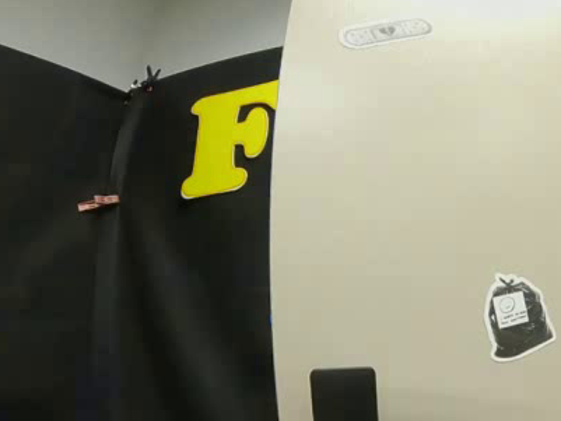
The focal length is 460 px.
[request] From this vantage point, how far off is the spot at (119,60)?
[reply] ~127.5 centimetres
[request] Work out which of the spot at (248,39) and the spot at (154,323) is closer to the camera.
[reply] The spot at (154,323)
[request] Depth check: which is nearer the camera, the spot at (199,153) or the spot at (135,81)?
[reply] The spot at (199,153)
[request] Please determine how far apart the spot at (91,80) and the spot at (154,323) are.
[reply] ~76.5 centimetres
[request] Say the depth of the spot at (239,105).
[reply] ~108.3 centimetres
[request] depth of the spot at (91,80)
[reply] ~114.7 centimetres
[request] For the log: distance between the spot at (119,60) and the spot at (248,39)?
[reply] ~40.2 centimetres
